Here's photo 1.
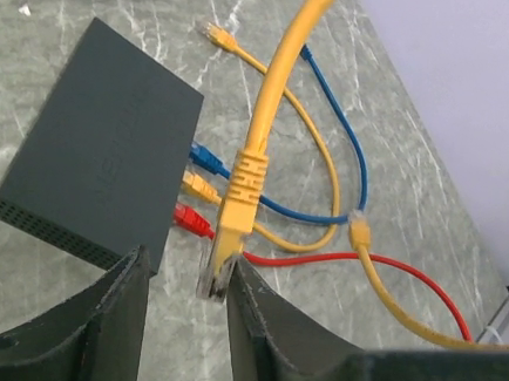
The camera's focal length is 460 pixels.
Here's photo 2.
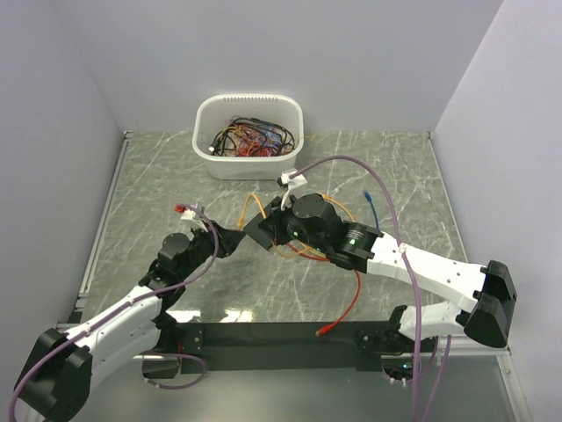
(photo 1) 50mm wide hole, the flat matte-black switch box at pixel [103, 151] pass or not No.
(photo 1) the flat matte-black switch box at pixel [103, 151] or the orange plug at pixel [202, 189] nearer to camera flat matte-black switch box
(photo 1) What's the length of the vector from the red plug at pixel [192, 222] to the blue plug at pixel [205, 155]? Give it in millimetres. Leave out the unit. 59
